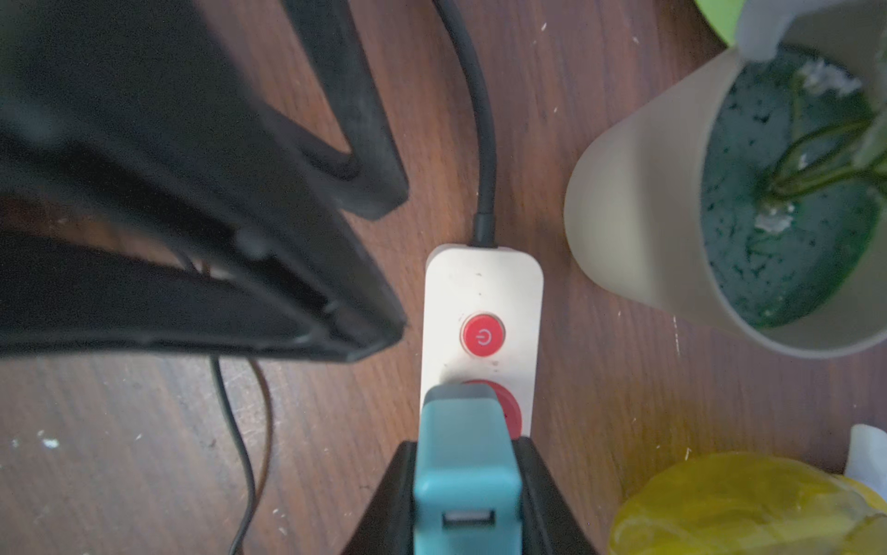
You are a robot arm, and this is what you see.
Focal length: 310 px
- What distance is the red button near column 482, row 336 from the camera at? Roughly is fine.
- 5 inches or so.
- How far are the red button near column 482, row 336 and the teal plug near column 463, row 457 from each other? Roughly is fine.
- About 2 inches.
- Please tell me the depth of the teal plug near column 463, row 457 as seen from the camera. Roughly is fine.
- That's 3 inches.
